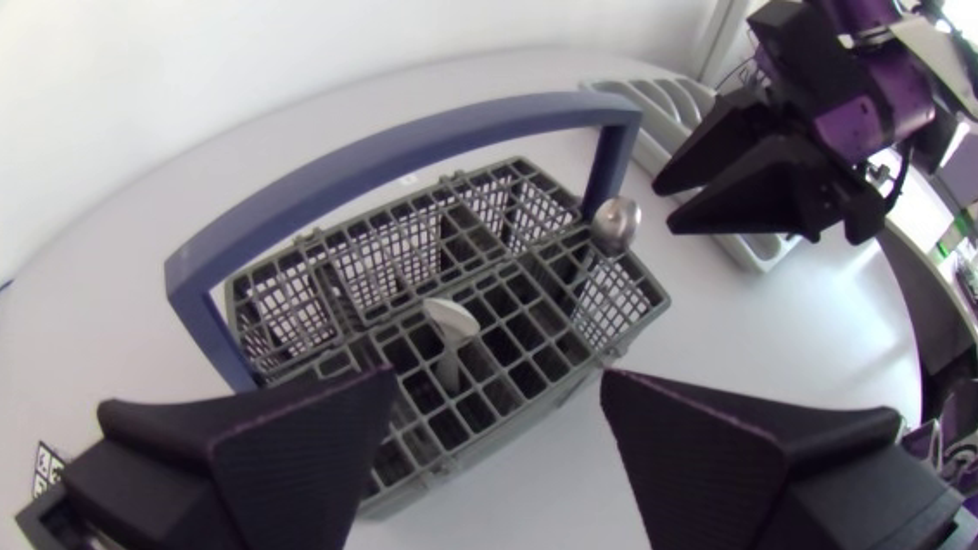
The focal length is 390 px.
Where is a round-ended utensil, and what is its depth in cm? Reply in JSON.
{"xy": [616, 215], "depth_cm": 21.5}
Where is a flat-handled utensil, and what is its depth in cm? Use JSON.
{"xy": [451, 329], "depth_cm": 18.0}
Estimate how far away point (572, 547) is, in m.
0.228
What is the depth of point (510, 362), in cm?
18.8
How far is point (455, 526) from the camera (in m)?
0.231
